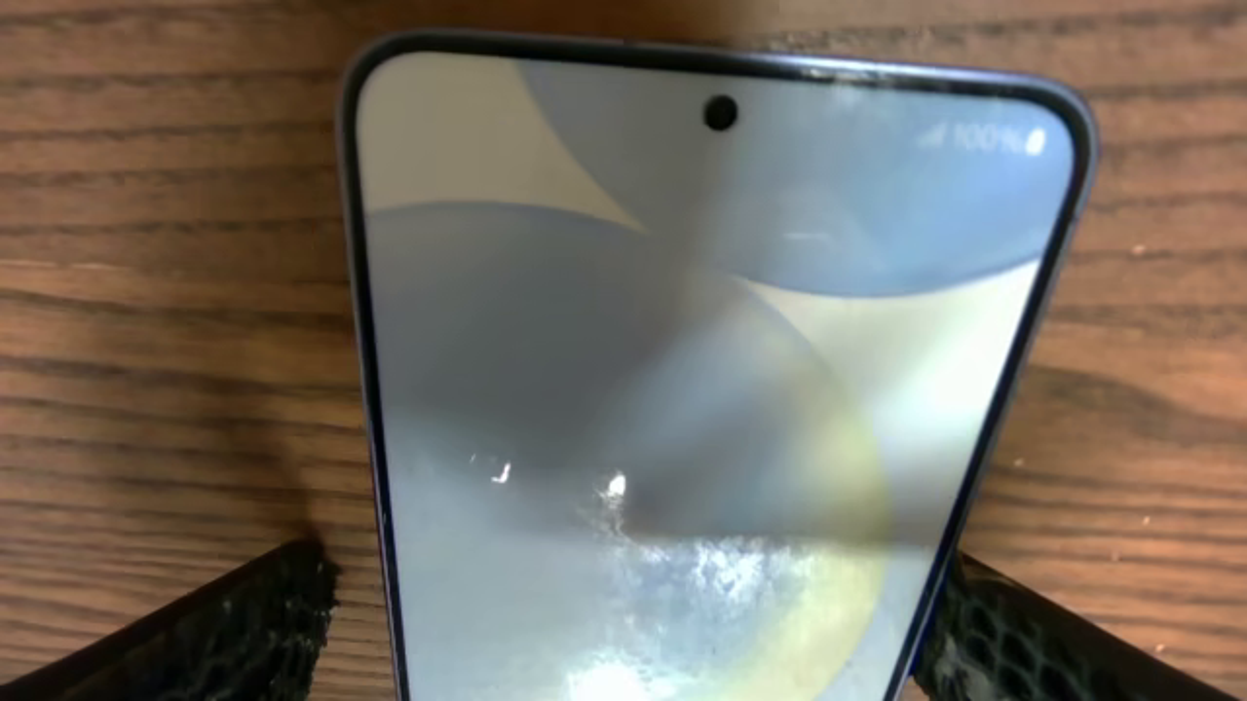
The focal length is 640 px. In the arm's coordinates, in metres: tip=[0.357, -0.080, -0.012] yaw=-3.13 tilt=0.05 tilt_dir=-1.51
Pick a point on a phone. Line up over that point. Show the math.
Phone: pixel (708, 250)
Spot straight below the gripper: (618, 575)
Error right in the image ≈ 0.011 m
Error up in the image ≈ 0.052 m
Image right, in the arm's axes = (cos(yaw), sin(yaw)) = (cos(-3.13), sin(-3.13)) = (-1.000, -0.012)
Image up, in the arm's axes = (-sin(yaw), cos(yaw)) = (0.012, -1.000)
Move = error right × image right + error up × image up = 0.011 × (-1.000, -0.012) + 0.052 × (0.012, -1.000) = (-0.010, -0.052) m
New position = tip + move = (0.357, -0.080) + (-0.010, -0.052) = (0.347, -0.132) m
Length of the move = √((-0.010)² + (-0.052)²) = 0.053 m
Lined up before the move (within 0.02 m)? 0.053 ≥ 0.02, so no
